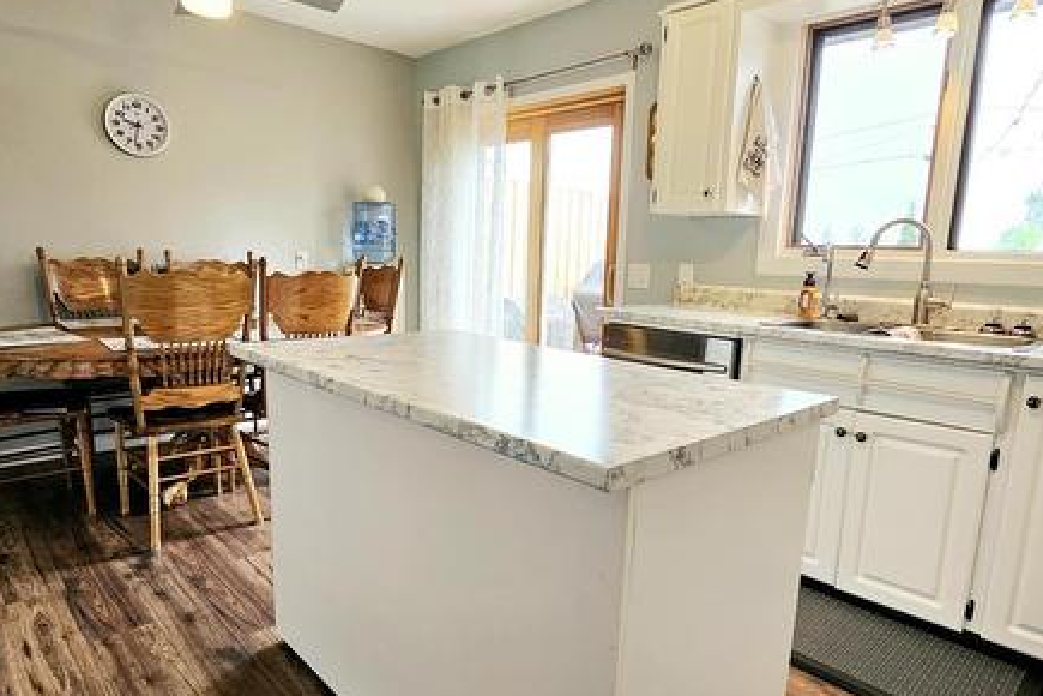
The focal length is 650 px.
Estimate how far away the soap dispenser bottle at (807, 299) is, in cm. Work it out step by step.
Endpoints: (809, 270), (809, 321)
True span ≈ 20.9 cm
Span in the image = 321 - 270 = 51 px
Distance = focal length · true span / span in the image = 650 · 20.9 / 51 = 266.4 cm
